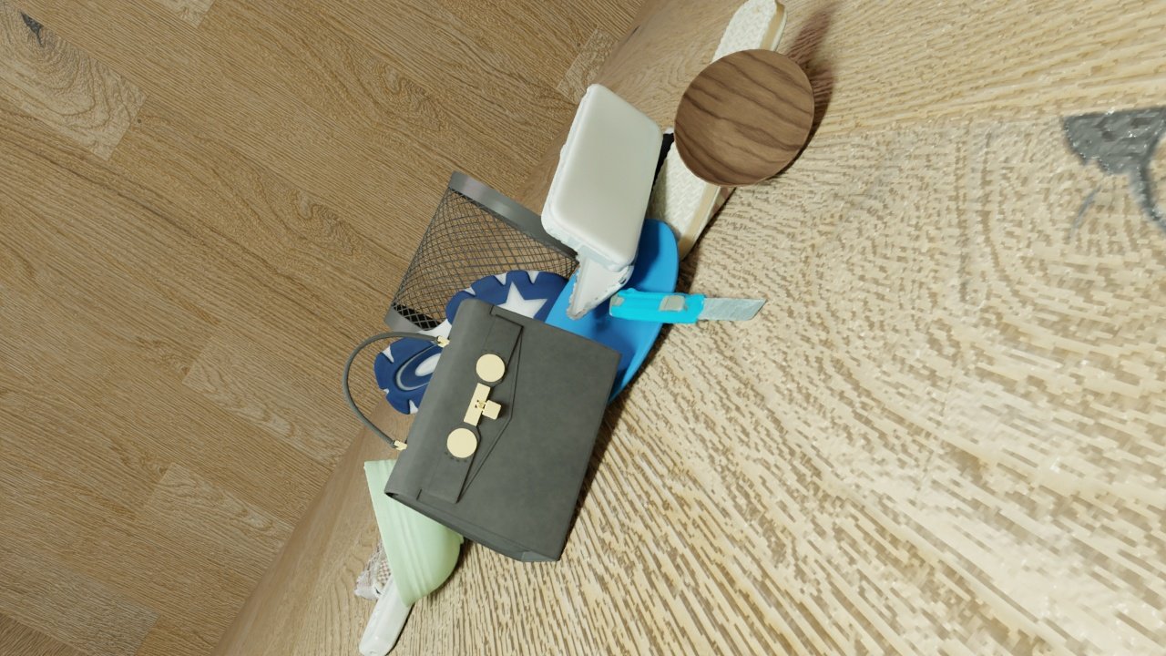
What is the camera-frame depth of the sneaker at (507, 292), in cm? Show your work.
Edges: (385, 398), (557, 274)
Physical span across the view ≈ 25.1 cm
Apparent span = √((557 - 385)² + (398 - 274)²) = 212 px
Focal length ≈ 840 px
Distance from the camera = focal length · physical span / apparent span = 840 · 25.1 / 212 = 99.5 cm
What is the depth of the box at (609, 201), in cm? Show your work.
Edges: (621, 97), (569, 316)
Physical span across the view ≈ 21.4 cm
Apparent span = √((621 - 569)² + (316 - 97)²) = 225 px
Distance from the camera = focal length · physical span / apparent span = 840 · 21.4 / 225 = 79.9 cm
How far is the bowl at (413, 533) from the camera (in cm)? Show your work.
Edges: (366, 461), (412, 604)
Physical span across the view ≈ 15.3 cm
Apparent span = √((412 - 366)² + (604 - 461)²) = 150 px
Distance from the camera = focal length · physical span / apparent span = 840 · 15.3 / 150 = 85.7 cm
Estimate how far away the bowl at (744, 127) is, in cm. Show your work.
Edges: (674, 118), (814, 118)
Physical span across the view ≈ 11.7 cm
Apparent span = 814 - 674 = 140 px
Distance from the camera = focal length · physical span / apparent span = 840 · 11.7 / 140 = 70.2 cm
